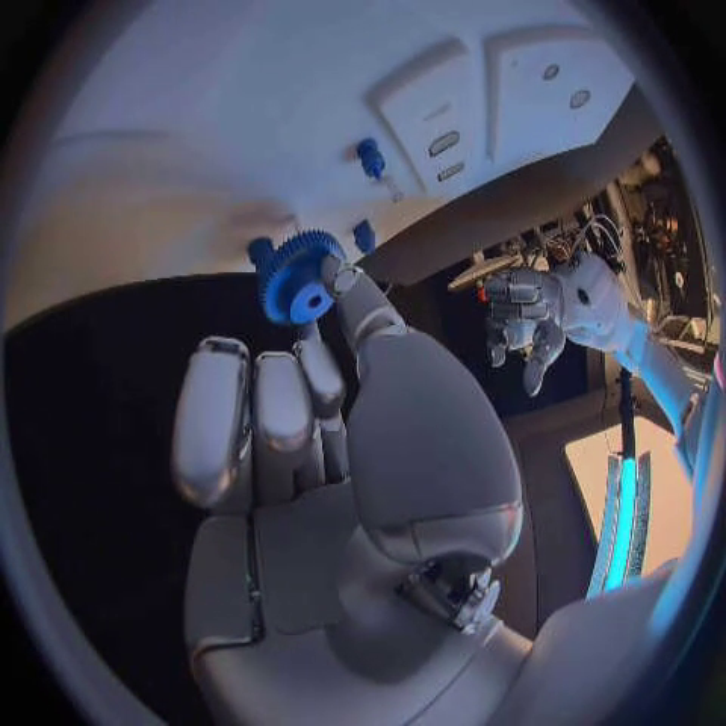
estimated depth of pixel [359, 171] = 5 inches
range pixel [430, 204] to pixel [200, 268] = 9 inches
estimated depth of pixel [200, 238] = 4 inches
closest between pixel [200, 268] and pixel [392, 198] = pixel [200, 268]
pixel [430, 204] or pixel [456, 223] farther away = pixel [456, 223]
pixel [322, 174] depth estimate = 4 inches
